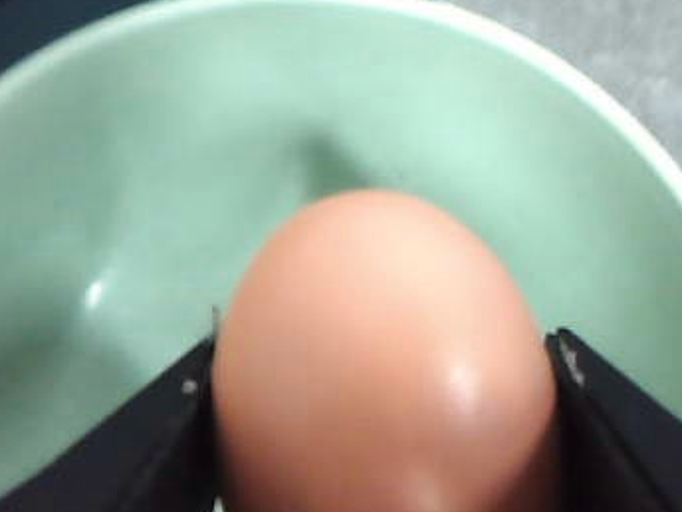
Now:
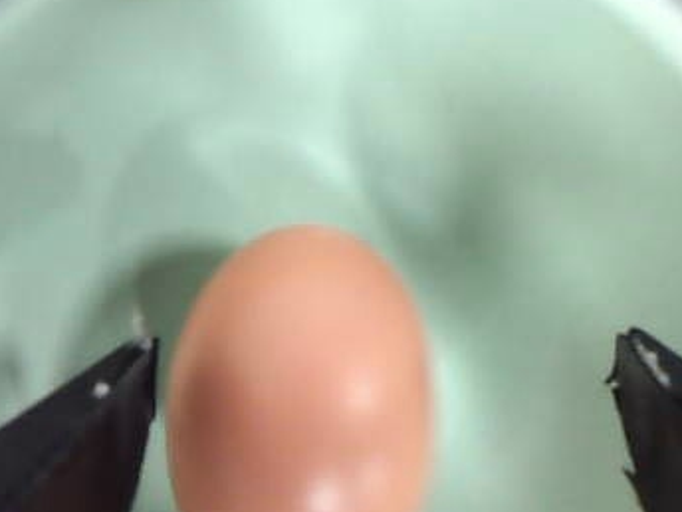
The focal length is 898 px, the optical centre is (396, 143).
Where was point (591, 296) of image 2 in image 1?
hidden
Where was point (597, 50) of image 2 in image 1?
[532, 117]
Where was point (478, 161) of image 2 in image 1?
hidden
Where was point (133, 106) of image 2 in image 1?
[111, 196]
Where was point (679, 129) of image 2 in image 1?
[611, 183]
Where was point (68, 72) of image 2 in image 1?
[51, 161]
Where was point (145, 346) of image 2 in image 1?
on the gripper
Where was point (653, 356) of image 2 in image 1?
on the gripper
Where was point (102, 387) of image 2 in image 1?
on the gripper
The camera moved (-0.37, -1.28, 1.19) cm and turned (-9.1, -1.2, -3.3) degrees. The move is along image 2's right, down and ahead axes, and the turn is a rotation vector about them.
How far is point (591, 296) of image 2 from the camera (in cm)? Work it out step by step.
Match in image 1: hidden, so can't triangulate
Depth by eye ≈ 15.6 cm
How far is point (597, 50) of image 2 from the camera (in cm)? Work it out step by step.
Match in image 1: (532, 117)
Lens distortion: small
With the camera's turn undone = (532, 117) rotated by (9.1, 1.2, 3.3) degrees = (559, -19)
Disparity in y = -19 - 50 = -69 px
Pixels from centre = -19 - 143 = -162 px
Depth = (focal length * move down - pixels from centre * move ahead) / disparity = (898 * (-1.28) - (-162) * 1.19) / (-69) = (-1149.44 - (-192.78)) / (-69) = -956.66 / (-69) = 13.9 cm
